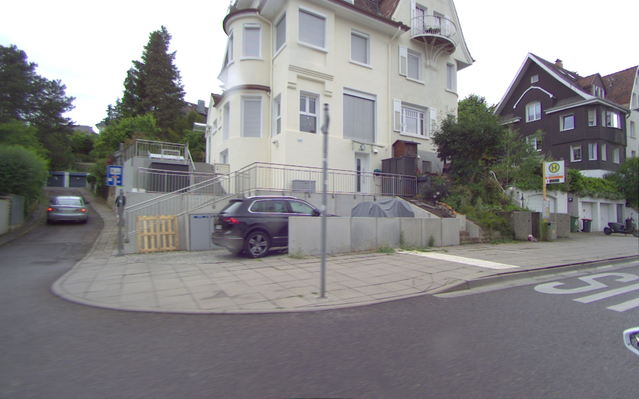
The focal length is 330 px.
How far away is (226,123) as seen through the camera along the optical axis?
17.2 meters

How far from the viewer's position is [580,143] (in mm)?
30662

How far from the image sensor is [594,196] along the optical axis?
81.9 ft

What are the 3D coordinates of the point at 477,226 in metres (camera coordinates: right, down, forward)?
(6.17, 0.94, 12.96)

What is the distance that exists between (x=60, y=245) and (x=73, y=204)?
6045mm

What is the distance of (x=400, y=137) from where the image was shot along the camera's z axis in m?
16.8

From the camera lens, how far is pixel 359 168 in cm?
1408

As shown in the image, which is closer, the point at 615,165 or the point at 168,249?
the point at 168,249

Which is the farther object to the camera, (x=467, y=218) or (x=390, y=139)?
(x=390, y=139)

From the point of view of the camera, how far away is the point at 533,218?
15.3 m

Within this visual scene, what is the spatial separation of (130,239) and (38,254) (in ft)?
10.0

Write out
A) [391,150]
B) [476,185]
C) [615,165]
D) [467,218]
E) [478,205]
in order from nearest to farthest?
[467,218] → [478,205] → [476,185] → [391,150] → [615,165]

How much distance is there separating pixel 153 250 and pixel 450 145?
13628 millimetres

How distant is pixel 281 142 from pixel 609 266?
11.8 meters

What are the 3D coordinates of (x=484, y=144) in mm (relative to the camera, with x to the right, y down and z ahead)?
(7762, -2625, 15633)

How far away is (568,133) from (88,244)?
1520 inches

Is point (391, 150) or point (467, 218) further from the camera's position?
point (391, 150)

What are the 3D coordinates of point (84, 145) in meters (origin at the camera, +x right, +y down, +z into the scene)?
(-51.13, -11.67, 70.38)

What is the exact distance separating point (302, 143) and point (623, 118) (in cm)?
3762

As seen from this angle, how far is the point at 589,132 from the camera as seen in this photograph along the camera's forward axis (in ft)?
100.0

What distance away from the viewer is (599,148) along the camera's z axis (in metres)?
31.1

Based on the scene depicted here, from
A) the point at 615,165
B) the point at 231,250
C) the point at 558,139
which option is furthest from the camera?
the point at 558,139

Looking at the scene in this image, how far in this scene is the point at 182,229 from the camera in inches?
467
